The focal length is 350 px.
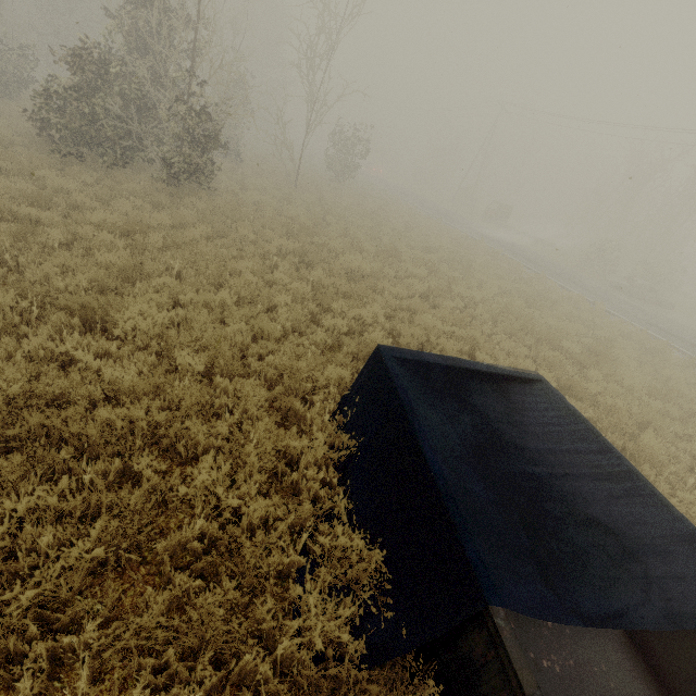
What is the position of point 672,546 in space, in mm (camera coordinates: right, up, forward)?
(3163, -1934, 3391)

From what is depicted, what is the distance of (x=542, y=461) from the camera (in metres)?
4.28

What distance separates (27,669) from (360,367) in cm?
506

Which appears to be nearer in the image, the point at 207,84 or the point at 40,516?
the point at 40,516

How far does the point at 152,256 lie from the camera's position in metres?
7.85

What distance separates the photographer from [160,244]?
8062 millimetres

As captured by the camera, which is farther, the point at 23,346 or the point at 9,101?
the point at 9,101

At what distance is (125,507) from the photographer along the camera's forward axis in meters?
3.51

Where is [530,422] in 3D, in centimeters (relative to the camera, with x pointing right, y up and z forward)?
(252, -103, 481)

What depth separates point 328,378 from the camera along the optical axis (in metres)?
5.71

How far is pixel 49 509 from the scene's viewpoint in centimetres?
300

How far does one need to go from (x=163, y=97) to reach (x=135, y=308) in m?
14.4

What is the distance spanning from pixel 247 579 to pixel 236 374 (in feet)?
10.1

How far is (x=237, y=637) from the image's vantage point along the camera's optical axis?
2.85 metres

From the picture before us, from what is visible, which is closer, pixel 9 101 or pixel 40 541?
pixel 40 541

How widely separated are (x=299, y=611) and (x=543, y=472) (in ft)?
10.1

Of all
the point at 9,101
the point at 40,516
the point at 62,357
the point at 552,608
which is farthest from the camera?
the point at 9,101

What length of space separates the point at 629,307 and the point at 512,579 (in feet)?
73.0

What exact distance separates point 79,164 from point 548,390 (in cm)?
1519

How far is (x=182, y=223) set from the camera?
10.3 m

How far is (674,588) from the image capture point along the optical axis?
3123 millimetres

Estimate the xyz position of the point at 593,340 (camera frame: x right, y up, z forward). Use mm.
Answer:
(8445, 243, 11984)

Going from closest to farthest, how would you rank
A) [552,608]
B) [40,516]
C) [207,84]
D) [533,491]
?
1. [552,608]
2. [40,516]
3. [533,491]
4. [207,84]
